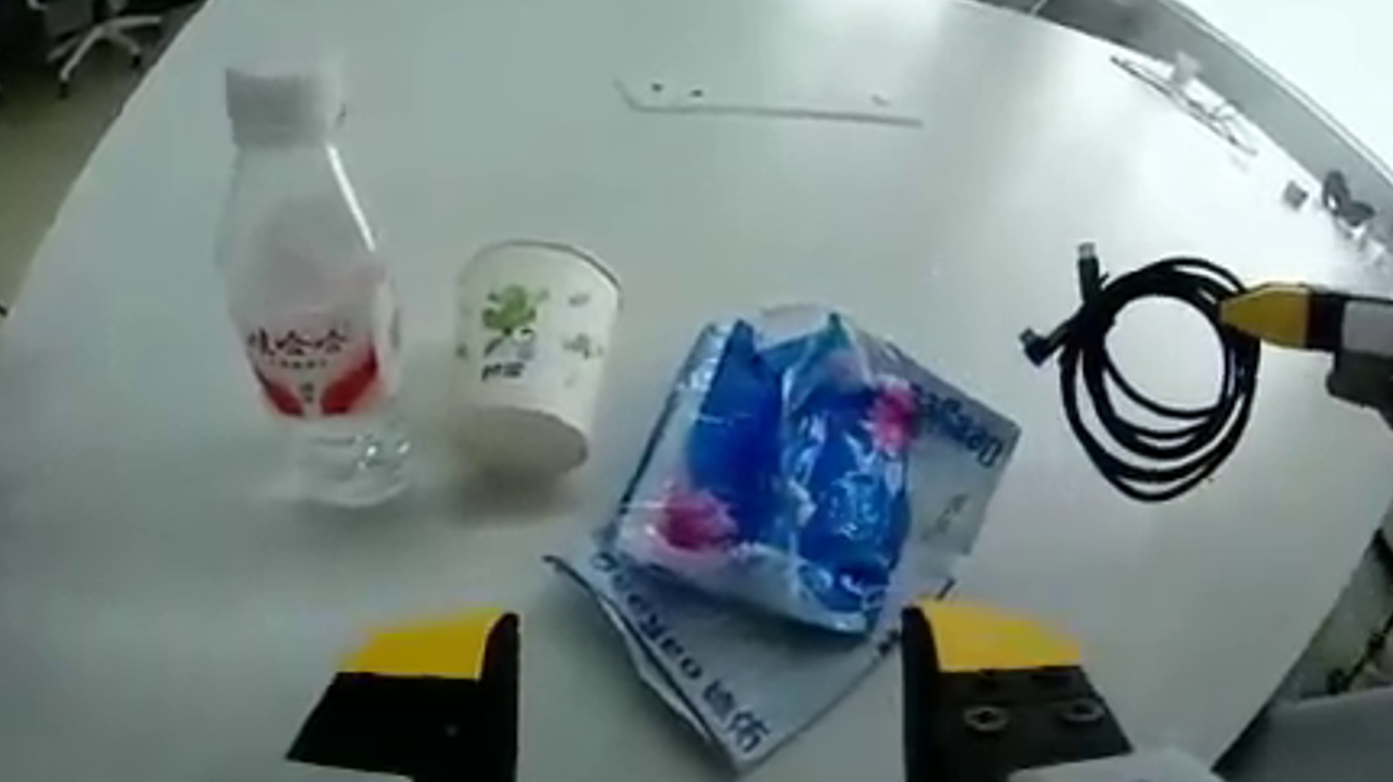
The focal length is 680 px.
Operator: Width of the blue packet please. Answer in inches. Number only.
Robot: 4.4
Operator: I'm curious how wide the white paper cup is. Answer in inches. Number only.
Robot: 2.2
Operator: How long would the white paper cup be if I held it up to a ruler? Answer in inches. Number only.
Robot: 3.7
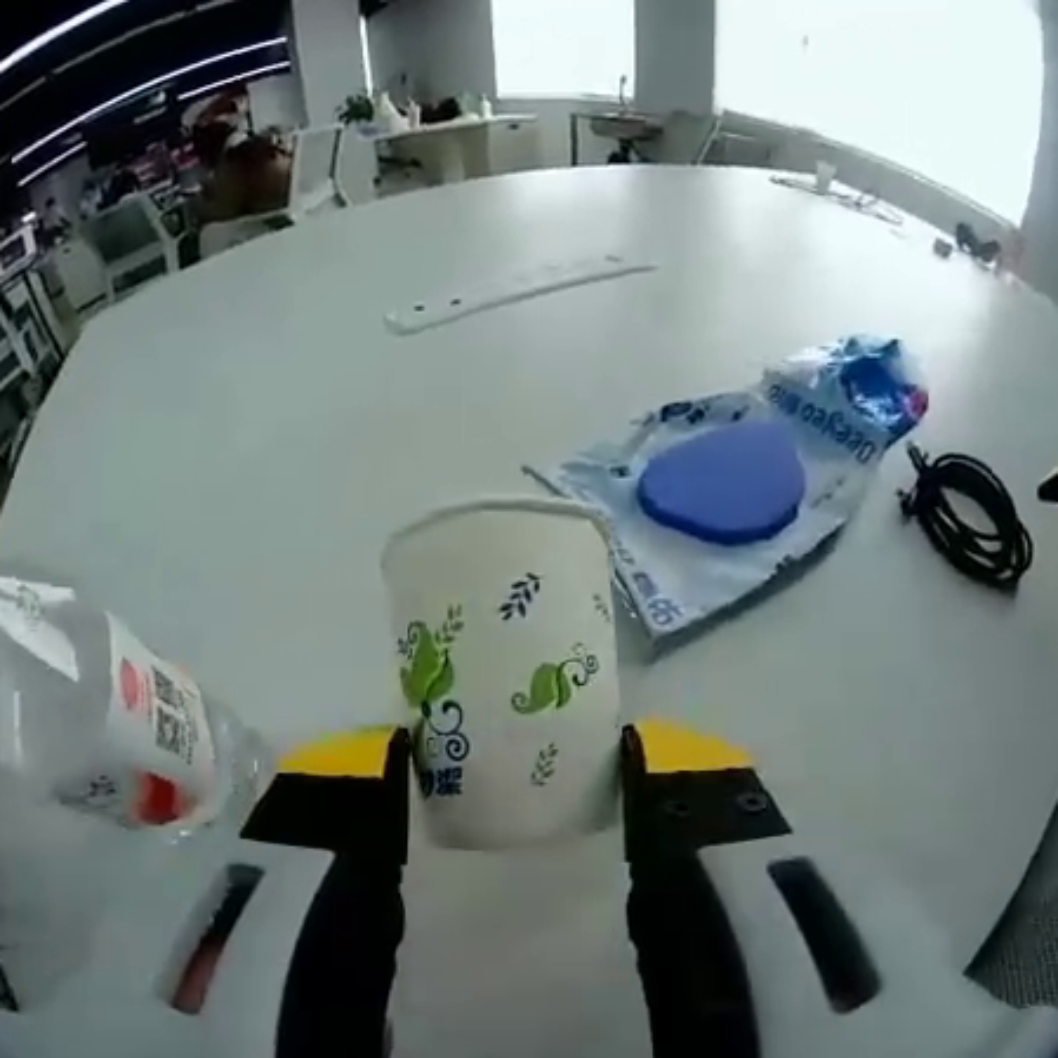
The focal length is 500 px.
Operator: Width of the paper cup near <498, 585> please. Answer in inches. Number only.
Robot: 1.9
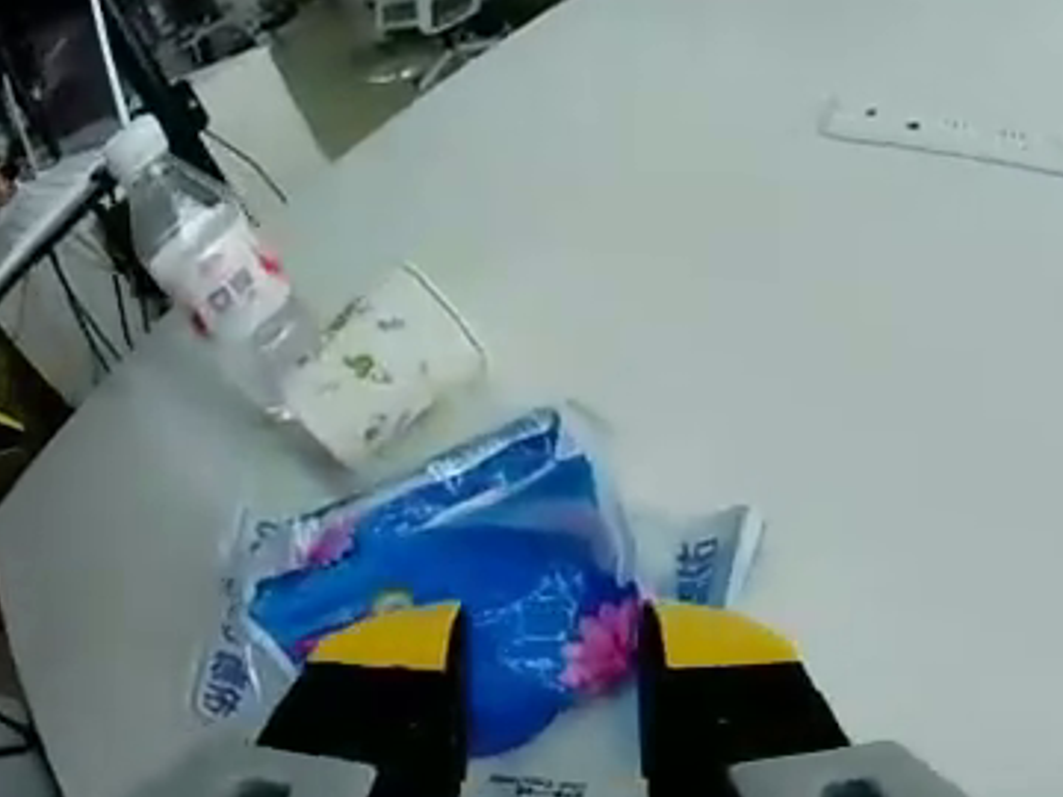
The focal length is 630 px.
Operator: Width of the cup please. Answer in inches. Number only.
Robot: 2.2
